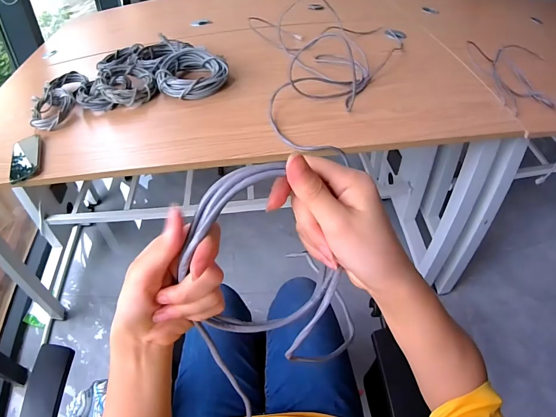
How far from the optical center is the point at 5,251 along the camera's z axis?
879mm

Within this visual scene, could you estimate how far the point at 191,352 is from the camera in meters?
0.60

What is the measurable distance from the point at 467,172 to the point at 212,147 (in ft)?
1.97

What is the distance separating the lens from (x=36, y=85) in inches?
41.69

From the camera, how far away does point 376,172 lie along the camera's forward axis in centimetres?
151.0

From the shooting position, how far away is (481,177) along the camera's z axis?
0.80 meters

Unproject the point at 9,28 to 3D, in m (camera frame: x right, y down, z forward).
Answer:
(-1.078, -0.723, 1.056)

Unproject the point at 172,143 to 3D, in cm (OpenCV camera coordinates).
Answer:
(-19.3, -11.8, 64.4)

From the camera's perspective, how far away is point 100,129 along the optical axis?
2.280 ft

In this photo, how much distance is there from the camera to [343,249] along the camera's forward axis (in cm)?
23.3

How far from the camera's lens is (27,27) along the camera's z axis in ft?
3.65

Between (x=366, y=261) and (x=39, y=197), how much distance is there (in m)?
1.18

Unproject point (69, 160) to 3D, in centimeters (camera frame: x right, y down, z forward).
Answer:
(-40.4, -8.9, 62.9)

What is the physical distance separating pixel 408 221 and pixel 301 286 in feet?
2.37

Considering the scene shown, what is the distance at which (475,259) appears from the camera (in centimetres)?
121.5
